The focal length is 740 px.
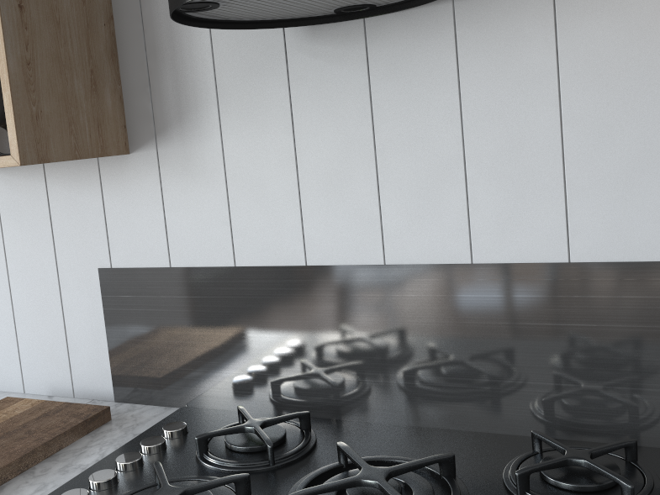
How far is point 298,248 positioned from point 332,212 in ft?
0.32

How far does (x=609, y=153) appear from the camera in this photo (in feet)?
3.75

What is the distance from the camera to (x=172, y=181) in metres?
1.46

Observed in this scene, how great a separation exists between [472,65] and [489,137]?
4.7 inches

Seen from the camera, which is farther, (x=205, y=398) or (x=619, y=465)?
(x=205, y=398)

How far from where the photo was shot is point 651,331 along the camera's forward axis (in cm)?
117

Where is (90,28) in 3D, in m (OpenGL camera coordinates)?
(-0.46, 0.42, -1.39)

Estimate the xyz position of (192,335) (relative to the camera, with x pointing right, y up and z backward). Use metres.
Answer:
(-0.28, -0.18, -1.51)

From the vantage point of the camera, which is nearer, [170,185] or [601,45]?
[601,45]

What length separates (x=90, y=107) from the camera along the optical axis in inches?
54.5

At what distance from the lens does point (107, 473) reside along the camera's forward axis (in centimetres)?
122

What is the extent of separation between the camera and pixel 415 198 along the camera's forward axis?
1.27 m

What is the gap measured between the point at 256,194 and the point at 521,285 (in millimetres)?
505

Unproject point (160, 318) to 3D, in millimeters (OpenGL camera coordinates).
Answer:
(-351, -146, -1530)

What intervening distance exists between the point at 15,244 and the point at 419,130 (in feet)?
3.20

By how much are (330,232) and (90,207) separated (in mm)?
554

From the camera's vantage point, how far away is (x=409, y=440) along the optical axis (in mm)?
1291

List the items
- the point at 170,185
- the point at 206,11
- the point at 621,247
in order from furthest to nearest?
1. the point at 170,185
2. the point at 621,247
3. the point at 206,11

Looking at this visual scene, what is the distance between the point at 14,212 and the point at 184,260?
462mm

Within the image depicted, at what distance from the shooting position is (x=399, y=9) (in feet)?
3.96

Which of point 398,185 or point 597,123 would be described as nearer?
point 597,123

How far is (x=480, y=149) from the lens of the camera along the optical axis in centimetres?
122

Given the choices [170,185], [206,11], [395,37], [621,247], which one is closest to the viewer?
[206,11]
